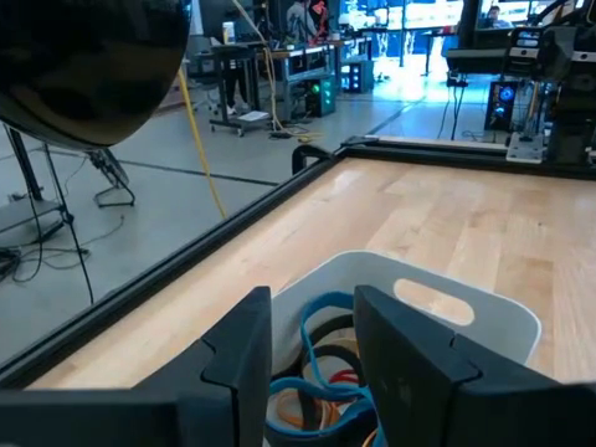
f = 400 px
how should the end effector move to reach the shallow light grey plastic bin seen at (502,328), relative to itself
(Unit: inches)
right 5 inches, down 3 inches and forward 4 inches
